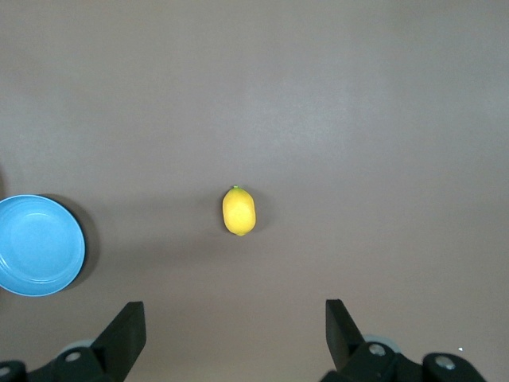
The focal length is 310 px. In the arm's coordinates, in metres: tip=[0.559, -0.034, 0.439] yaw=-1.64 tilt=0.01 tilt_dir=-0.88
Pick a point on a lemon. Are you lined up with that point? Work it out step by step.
Lemon: at (239, 215)
Spot straight below the gripper: (246, 202)
Error right in the picture ~ -0.012 m
Error up in the picture ~ -0.021 m
Picture right, in the arm's axes = (cos(yaw), sin(yaw)) = (cos(-1.64), sin(-1.64)) = (-0.069, -0.998)
Picture up, in the arm's axes = (-sin(yaw), cos(yaw)) = (0.998, -0.069)
Move = error right * picture right + error up * picture up = -0.012 * (-0.069, -0.998) + (-0.021) * (0.998, -0.069) = (-0.020, 0.013) m
Goal = tip + move = (0.559, -0.034) + (-0.020, 0.013) = (0.539, -0.021) m
Distance to move = sqrt((-0.020)**2 + 0.013**2) = 0.024 m
Lined up (within 0.02 m)? 0.024 >= 0.02, so no
